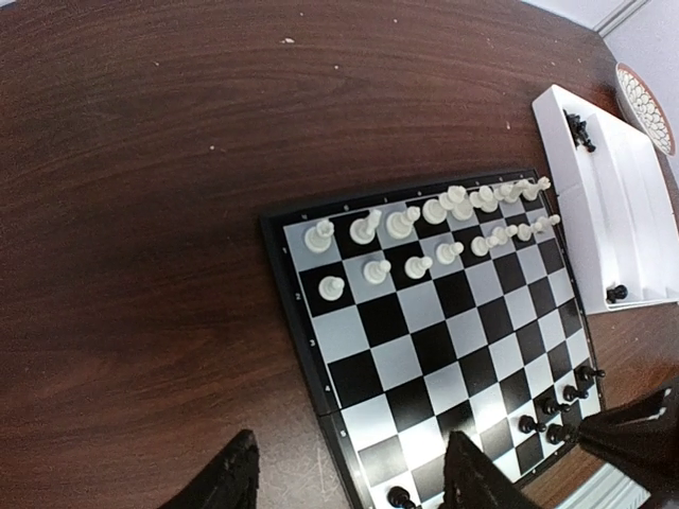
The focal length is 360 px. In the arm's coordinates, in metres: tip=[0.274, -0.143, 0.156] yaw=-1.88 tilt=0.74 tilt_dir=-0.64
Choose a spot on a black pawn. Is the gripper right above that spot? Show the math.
Black pawn: at (571, 392)
Going straight down, the gripper lands at: (290, 398)
Gap right in the image ≈ 0.253 m
Gap up in the image ≈ -0.014 m
Image right, in the arm's axes = (cos(yaw), sin(yaw)) = (cos(-1.88), sin(-1.88)) = (-0.304, -0.953)
Image up, in the arm's axes = (-sin(yaw), cos(yaw)) = (0.953, -0.304)
Move = gap right × image right + gap up × image up = 0.253 × (-0.304, -0.953) + (-0.014) × (0.953, -0.304) = (-0.090, -0.237) m
Goal = tip + move = (0.274, -0.143) + (-0.090, -0.237) = (0.184, -0.380) m
Distance to move = √((-0.090)² + (-0.237)²) = 0.254 m
Lined up (within 0.02 m)? 0.254 ≥ 0.02, so no
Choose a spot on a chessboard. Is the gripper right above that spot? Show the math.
Chessboard: at (465, 347)
Going straight down, the gripper lands at: (290, 398)
Gap right in the image ≈ 0.128 m
Gap up in the image ≈ 0.036 m
Image right, in the arm's axes = (cos(yaw), sin(yaw)) = (cos(-1.88), sin(-1.88)) = (-0.304, -0.953)
Image up, in the arm's axes = (-sin(yaw), cos(yaw)) = (0.953, -0.304)
Move = gap right × image right + gap up × image up = 0.128 × (-0.304, -0.953) + 0.036 × (0.953, -0.304) = (-0.005, -0.133) m
Goal = tip + move = (0.274, -0.143) + (-0.005, -0.133) = (0.269, -0.276) m
Distance to move = √((-0.005)² + (-0.133)²) = 0.133 m
Lined up (within 0.02 m)? 0.133 ≥ 0.02, so no
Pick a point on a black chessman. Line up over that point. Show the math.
Black chessman: at (526, 423)
Going straight down, the gripper lands at: (290, 398)
Gap right in the image ≈ 0.191 m
Gap up in the image ≈ -0.032 m
Image right, in the arm's axes = (cos(yaw), sin(yaw)) = (cos(-1.88), sin(-1.88)) = (-0.304, -0.953)
Image up, in the arm's axes = (-sin(yaw), cos(yaw)) = (0.953, -0.304)
Move = gap right × image right + gap up × image up = 0.191 × (-0.304, -0.953) + (-0.032) × (0.953, -0.304) = (-0.089, -0.172) m
Goal = tip + move = (0.274, -0.143) + (-0.089, -0.172) = (0.185, -0.315) m
Distance to move = √((-0.089)² + (-0.172)²) = 0.194 m
Lined up already (within 0.02 m)? 0.194 ≥ 0.02, so no
